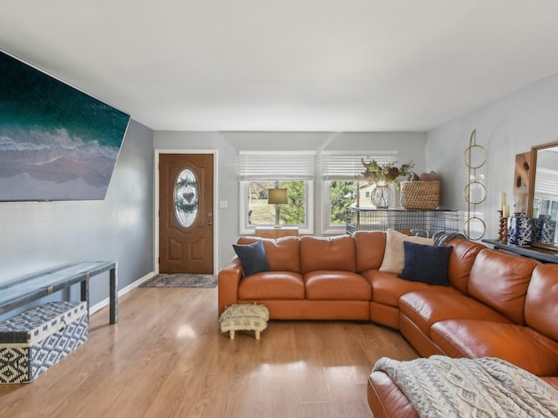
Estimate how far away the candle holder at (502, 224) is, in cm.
321.3
